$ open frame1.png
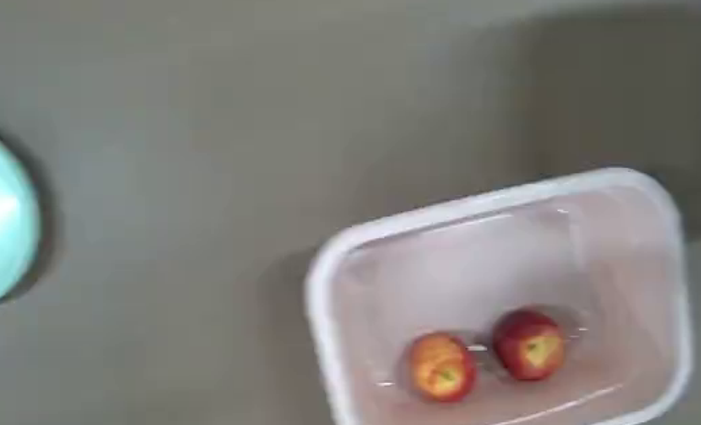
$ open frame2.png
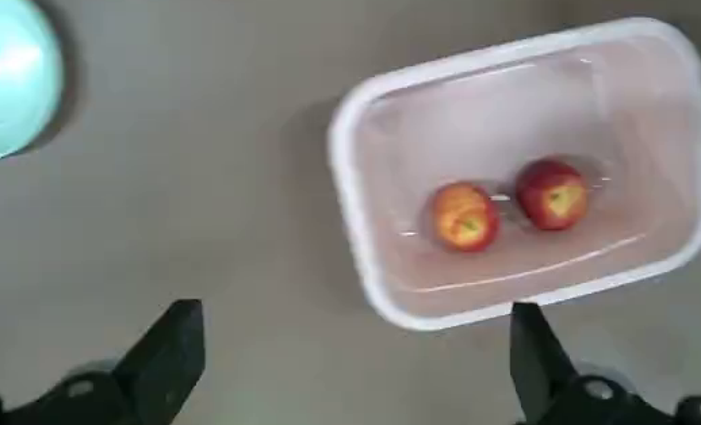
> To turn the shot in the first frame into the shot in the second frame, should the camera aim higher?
no
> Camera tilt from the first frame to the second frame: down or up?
down
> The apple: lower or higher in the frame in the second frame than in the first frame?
higher
